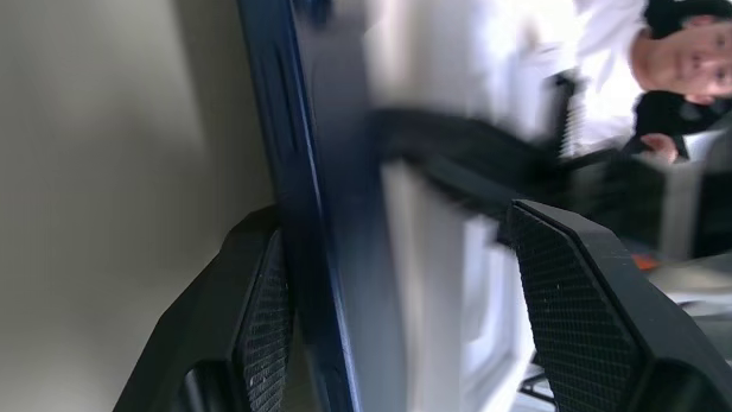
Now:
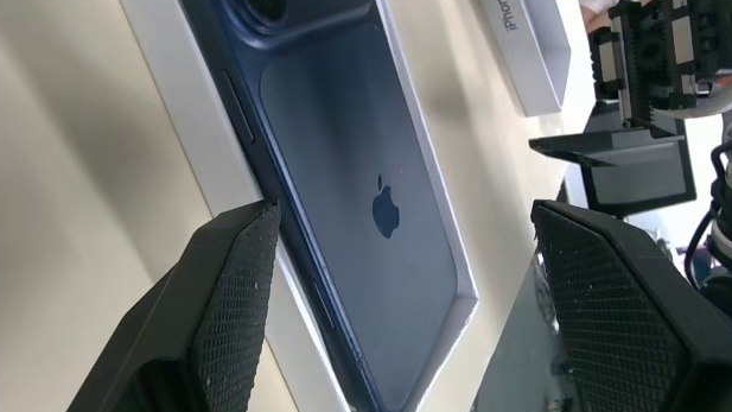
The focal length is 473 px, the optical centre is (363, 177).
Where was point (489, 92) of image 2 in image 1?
hidden
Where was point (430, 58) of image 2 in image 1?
hidden
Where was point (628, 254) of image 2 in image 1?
on the gripper
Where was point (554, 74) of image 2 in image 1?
hidden
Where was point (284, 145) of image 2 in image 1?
moved
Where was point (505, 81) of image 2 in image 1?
hidden
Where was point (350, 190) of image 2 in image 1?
moved
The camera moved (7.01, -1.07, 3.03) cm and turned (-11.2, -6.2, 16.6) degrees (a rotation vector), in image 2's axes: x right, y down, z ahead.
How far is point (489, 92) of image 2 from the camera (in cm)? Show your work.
Match in image 1: hidden, so can't triangulate
Estimated depth ≈ 31.4 cm
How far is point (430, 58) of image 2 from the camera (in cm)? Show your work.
Match in image 1: hidden, so can't triangulate
Estimated depth ≈ 25.2 cm
